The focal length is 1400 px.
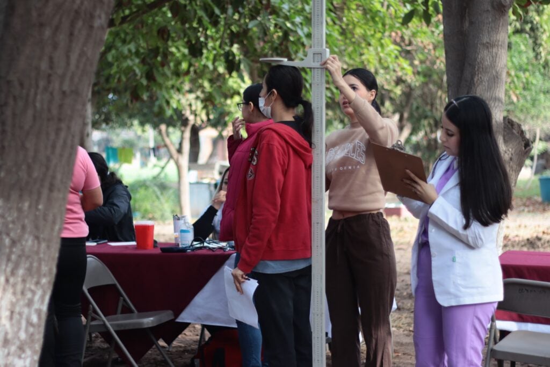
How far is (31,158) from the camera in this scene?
369 centimetres

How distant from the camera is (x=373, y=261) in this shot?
741cm

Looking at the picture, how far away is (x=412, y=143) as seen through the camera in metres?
57.0

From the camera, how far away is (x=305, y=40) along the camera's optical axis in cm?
1562

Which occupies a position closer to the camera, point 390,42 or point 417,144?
point 390,42

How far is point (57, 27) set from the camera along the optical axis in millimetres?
3660

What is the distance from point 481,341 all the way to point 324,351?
69 centimetres

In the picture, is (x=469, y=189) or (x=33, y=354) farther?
(x=469, y=189)

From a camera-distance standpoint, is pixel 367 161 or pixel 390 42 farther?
pixel 390 42

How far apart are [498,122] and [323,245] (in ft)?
17.4

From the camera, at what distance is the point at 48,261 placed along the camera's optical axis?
12.7 feet

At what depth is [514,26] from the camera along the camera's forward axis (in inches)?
949

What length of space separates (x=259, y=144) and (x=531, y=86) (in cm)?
3953

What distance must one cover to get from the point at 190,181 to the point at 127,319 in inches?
1470

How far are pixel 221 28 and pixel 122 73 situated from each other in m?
1.97

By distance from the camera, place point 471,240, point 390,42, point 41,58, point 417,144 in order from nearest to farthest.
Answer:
1. point 41,58
2. point 471,240
3. point 390,42
4. point 417,144

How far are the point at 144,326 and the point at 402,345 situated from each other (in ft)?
12.1

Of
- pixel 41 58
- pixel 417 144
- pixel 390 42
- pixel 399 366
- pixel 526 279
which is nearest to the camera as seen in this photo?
pixel 41 58

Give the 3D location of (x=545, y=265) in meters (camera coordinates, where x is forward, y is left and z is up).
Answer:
(8.29, -1.60, -0.49)

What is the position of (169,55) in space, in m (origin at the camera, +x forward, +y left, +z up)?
(20.34, 1.53, 1.86)

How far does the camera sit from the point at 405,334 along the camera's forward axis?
517 inches

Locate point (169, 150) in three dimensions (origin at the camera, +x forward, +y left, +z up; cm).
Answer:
(3790, 284, 90)

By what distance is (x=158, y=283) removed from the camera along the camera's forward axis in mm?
9637
